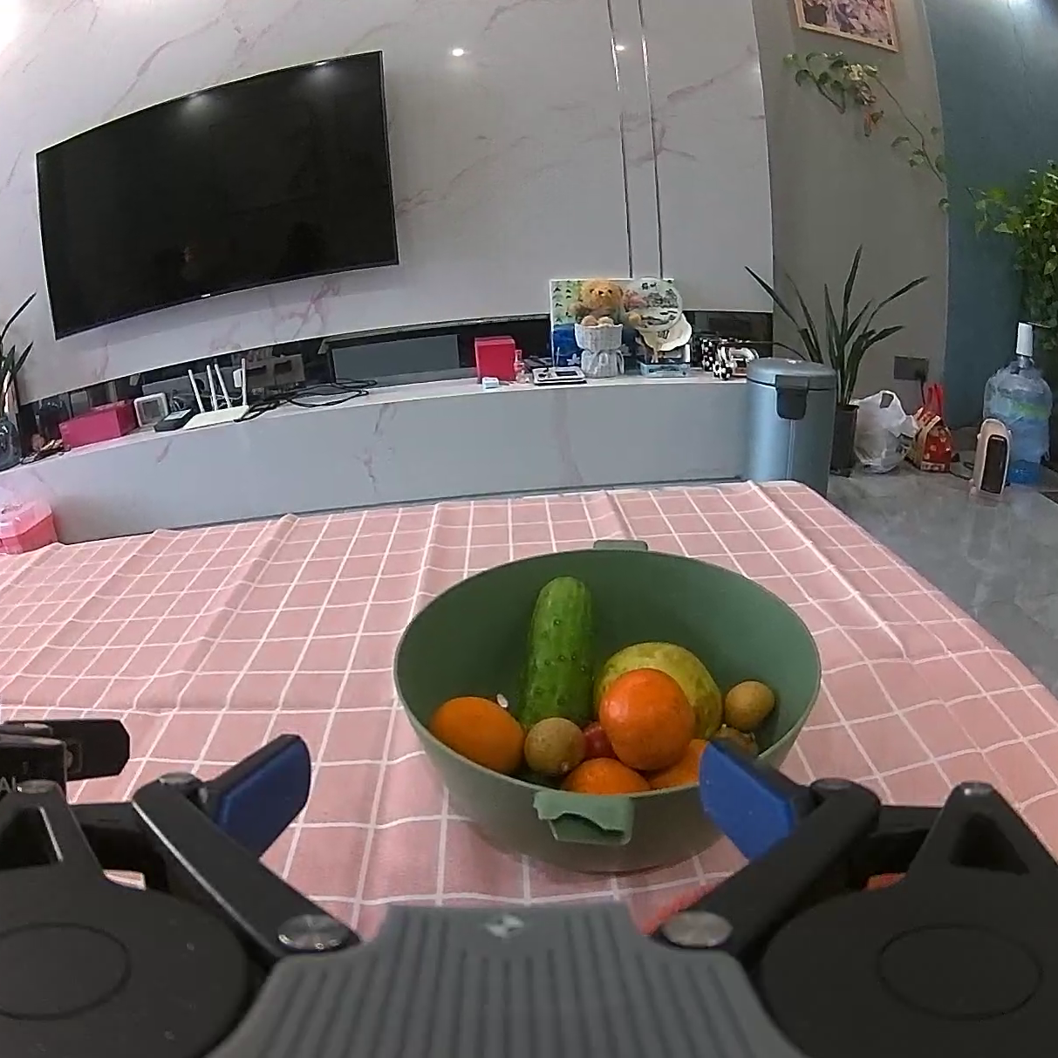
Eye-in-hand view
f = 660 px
Prompt: If a caption for this image read 'the cucumber is on the left, the yellow-green fruit at (752, 699) is on the right', would the caption contain an error?
Response: No.

Prompt: Would it be false to say the small yellow fruit at (553, 749) is to the right of the yellow-green fruit at (752, 699) from the camera's view?
Response: Yes.

